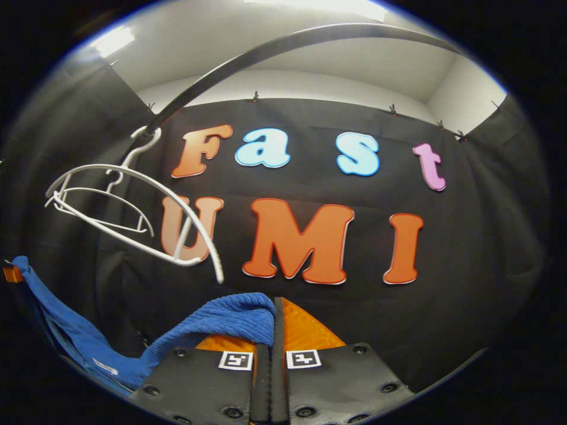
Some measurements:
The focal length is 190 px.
### Quick one: depth of pixel (360, 153) (inches)? Reply in plain English.
Its depth is about 27.3 in.

### Quick one: depth of pixel (139, 262) (inches)? Reply in plain English.
Its depth is about 23.7 in.

### Quick one: depth of pixel (304, 267) (inches)? Reply in plain English.
Its depth is about 22.9 in.

### Quick one: depth of pixel (217, 306) (inches)? Reply in plain English.
Its depth is about 4.2 in.

### Quick one: depth of pixel (136, 277) (inches)? Reply in plain English.
Its depth is about 23.1 in.

### Quick one: depth of pixel (157, 98) (inches)? Reply in plain English.
Its depth is about 49.9 in.

### From the camera, how far is pixel (193, 177) (inches)? Reply in plain English.
Approximately 26.7 in.

### Find the real distance, not the image one, between pixel (193, 177) and pixel (360, 153). Use inches. Reply in plain English.
Around 26.8 in, point to point.

